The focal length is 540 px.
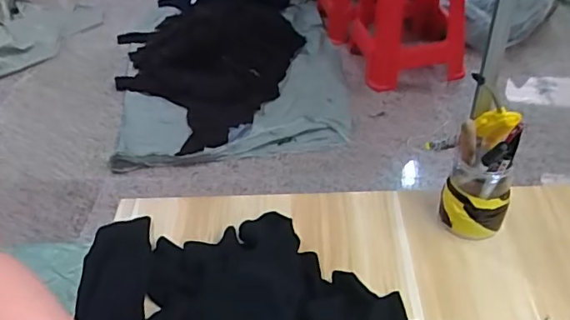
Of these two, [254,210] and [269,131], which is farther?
[269,131]

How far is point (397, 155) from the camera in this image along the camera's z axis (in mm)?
1975

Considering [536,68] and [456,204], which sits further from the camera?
[536,68]

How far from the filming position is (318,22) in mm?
2739

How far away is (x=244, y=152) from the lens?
1.989 metres

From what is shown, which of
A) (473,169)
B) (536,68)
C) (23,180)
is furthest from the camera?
(536,68)

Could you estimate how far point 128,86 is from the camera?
2.445m

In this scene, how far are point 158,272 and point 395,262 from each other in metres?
0.304

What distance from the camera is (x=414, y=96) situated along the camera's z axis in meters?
2.244

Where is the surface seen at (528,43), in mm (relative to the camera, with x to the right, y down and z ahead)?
(1187, -566, 2622)

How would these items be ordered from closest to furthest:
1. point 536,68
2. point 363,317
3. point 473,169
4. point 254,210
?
point 363,317
point 473,169
point 254,210
point 536,68

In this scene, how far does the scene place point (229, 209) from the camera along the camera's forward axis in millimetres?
761

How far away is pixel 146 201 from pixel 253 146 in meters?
1.222

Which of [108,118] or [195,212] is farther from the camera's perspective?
[108,118]

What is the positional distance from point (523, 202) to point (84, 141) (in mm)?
1792

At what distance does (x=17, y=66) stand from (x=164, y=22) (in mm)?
751

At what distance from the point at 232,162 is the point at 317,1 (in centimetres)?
127.8

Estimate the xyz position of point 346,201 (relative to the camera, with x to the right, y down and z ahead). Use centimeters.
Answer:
(8.6, 5.8, 75.9)

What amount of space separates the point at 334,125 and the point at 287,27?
729 mm

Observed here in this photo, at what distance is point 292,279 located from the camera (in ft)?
1.813

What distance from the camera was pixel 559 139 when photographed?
1.982m

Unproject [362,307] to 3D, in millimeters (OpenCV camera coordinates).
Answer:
(81, 155, 566)

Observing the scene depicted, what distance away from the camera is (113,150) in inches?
81.41
